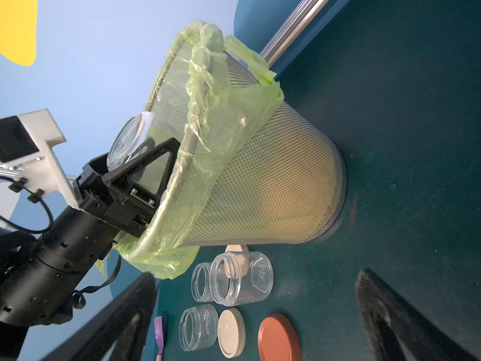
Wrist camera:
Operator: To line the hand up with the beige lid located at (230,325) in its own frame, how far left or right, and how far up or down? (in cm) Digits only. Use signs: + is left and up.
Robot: +4.4, -39.3
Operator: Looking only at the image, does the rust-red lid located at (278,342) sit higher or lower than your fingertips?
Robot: lower
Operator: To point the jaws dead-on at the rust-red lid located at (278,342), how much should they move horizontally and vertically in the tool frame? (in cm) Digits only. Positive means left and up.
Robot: -4.7, -30.9
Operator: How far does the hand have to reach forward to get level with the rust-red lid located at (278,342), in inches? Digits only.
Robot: 4.8
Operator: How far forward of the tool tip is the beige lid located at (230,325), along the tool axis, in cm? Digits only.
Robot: 18.9
